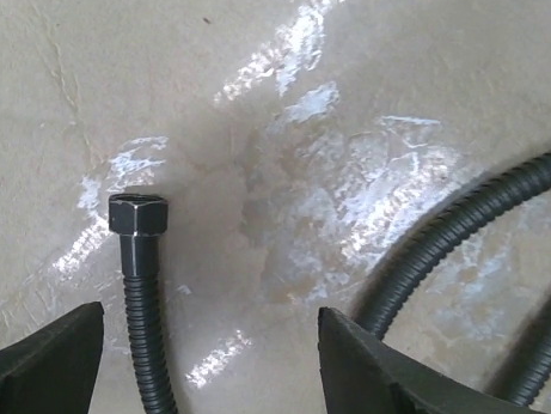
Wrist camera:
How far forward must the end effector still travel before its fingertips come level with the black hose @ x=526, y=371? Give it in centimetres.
0.5 centimetres.
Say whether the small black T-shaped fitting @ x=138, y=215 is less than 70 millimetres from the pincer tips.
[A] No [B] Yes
B
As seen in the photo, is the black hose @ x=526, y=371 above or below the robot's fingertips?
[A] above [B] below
B
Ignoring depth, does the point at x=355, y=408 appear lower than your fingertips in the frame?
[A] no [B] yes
B
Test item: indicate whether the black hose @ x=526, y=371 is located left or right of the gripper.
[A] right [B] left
A
